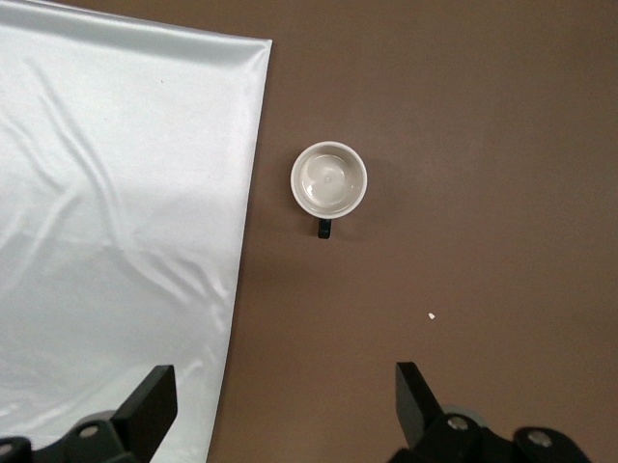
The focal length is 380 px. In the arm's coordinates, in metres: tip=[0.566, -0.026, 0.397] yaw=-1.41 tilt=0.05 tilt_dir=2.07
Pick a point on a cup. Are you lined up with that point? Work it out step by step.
Cup: at (329, 173)
Going straight down, the gripper lands at: (314, 237)
Gap right in the image ≈ 0.023 m
Gap up in the image ≈ 0.094 m
Image right, in the arm's axes = (cos(yaw), sin(yaw)) = (cos(-1.41), sin(-1.41)) = (0.160, -0.987)
Image up, in the arm's axes = (-sin(yaw), cos(yaw)) = (0.987, 0.160)
Move = gap right · image right + gap up · image up = 0.023 · (0.160, -0.987) + 0.094 · (0.987, 0.160) = (0.096, -0.008) m
New position = tip + move = (0.566, -0.026) + (0.096, -0.008) = (0.662, -0.034) m
Length of the move = √(0.096² + (-0.008)²) = 0.096 m
Lined up (within 0.02 m)? 0.096 ≥ 0.02, so no
